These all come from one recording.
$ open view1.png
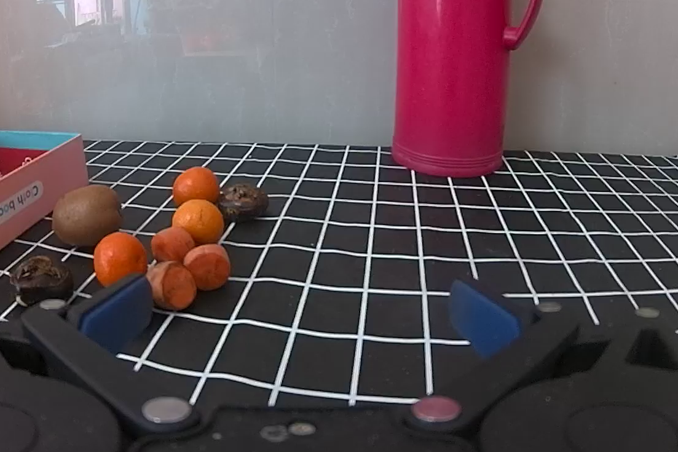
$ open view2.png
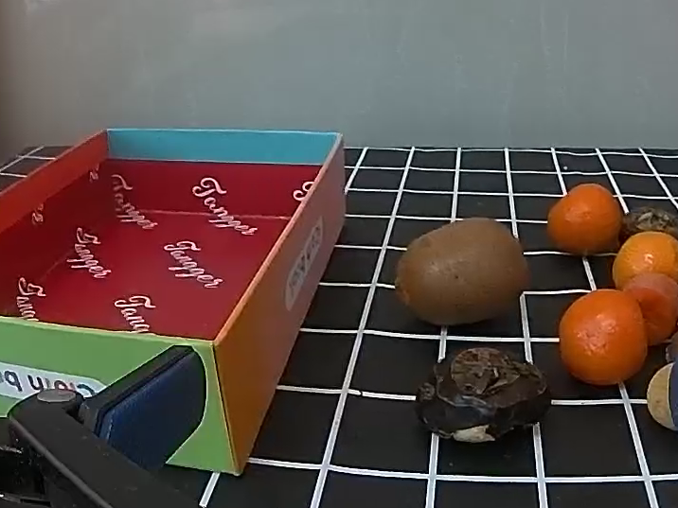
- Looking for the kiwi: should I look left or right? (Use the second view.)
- Right
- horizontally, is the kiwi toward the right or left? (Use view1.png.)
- Left
